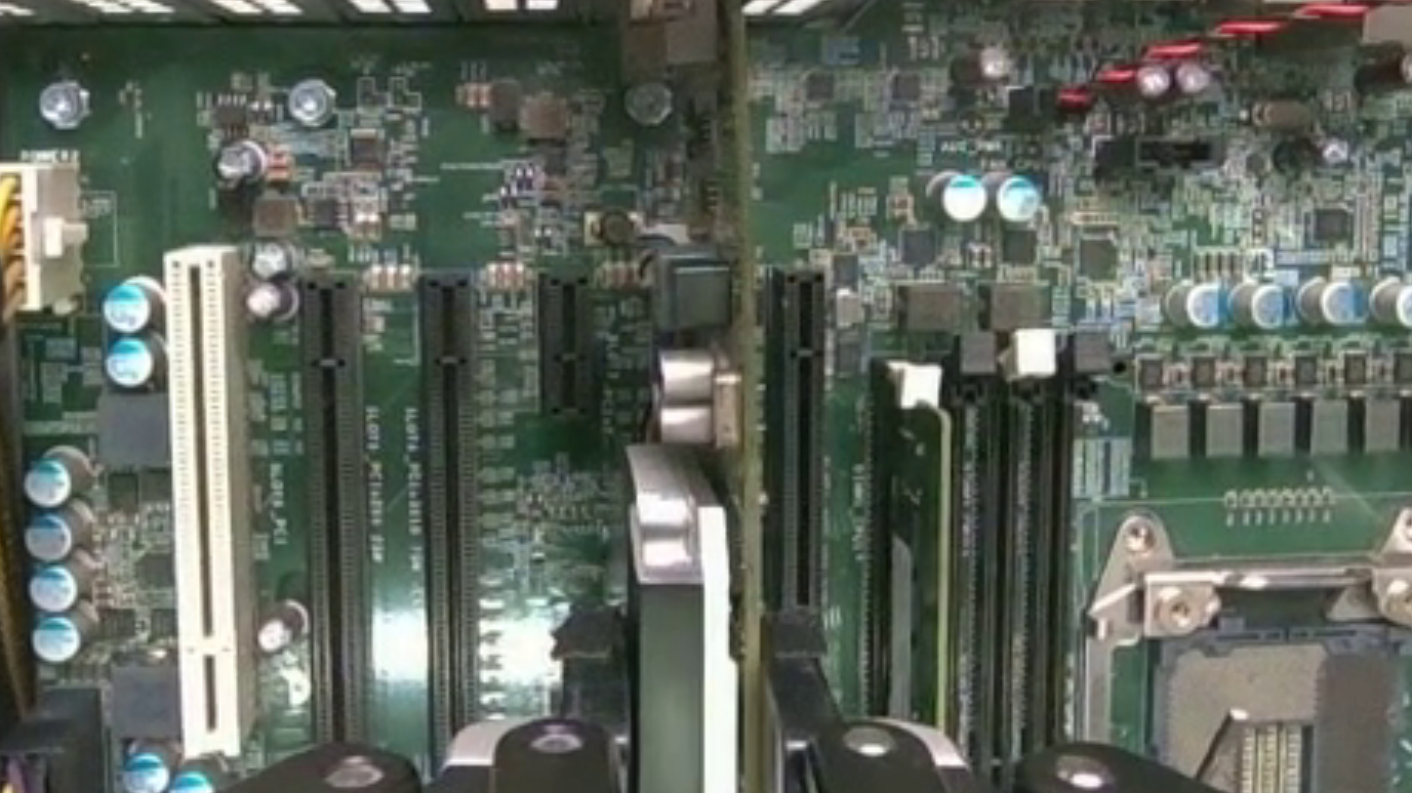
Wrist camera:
the white connector strip at (204, 275) width, estimated - 1.3 centimetres.
